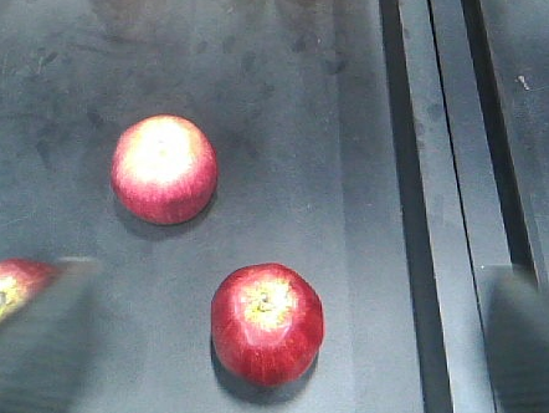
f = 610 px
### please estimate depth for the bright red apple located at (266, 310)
I'd estimate 37.5 centimetres.

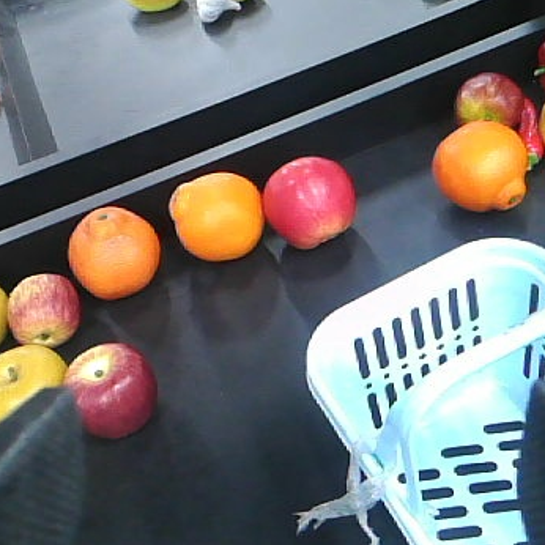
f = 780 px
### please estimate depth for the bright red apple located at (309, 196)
I'd estimate 75.7 centimetres.

